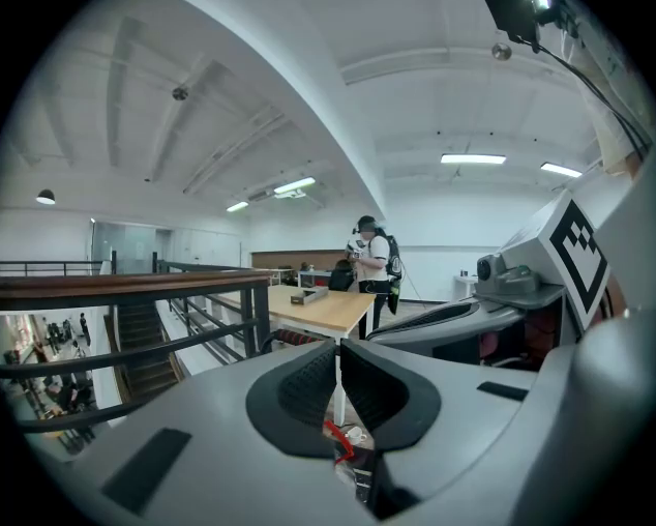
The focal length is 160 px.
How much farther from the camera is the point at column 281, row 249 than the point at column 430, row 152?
3.28 m more distance.

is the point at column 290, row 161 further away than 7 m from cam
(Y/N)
N

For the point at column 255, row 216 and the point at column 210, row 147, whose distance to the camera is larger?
That's the point at column 255, row 216.

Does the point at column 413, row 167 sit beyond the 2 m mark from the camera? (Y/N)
Y

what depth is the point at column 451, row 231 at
Somewhere near 3.10 m.

